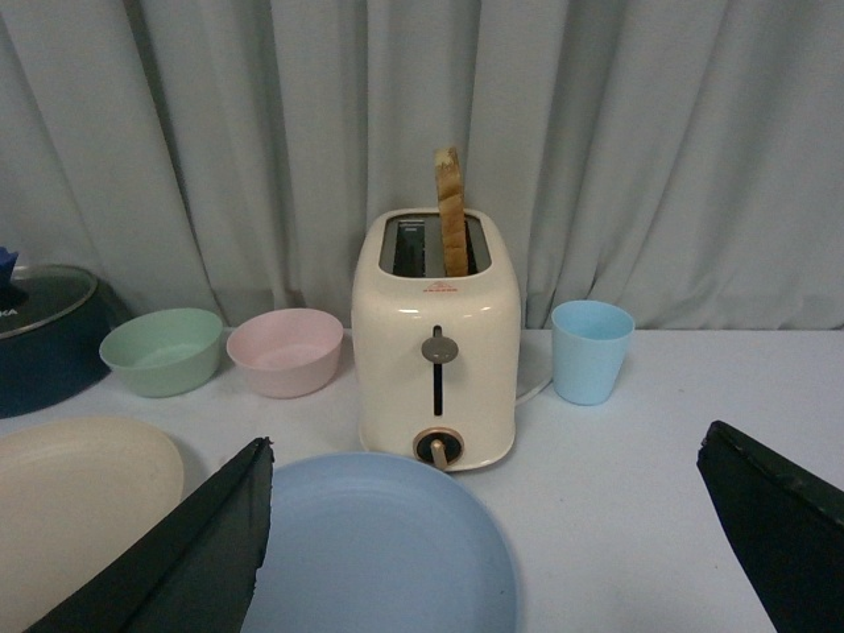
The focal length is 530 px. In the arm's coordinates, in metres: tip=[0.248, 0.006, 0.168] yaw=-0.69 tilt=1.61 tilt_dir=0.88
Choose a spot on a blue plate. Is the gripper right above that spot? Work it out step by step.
Blue plate: pixel (376, 546)
Going straight down, the gripper lands: below the picture
Offset right in the picture ≈ -0.044 m
Offset up in the picture ≈ 0.176 m
Picture right, in the arm's axes = (cos(yaw), sin(yaw)) = (cos(-0.69), sin(-0.69)) = (0.771, -0.637)
Picture up, in the arm's axes = (-sin(yaw), cos(yaw)) = (0.637, 0.771)
Move = offset right * picture right + offset up * picture up = -0.044 * (0.771, -0.637) + 0.176 * (0.637, 0.771) = (0.078, 0.164) m
Target = tip + move = (0.248, 0.006) + (0.078, 0.164) = (0.326, 0.170) m
Length of the move = sqrt(0.078^2 + 0.164^2) = 0.182 m
Lined up (within 0.02 m)? 0.182 >= 0.02, so no
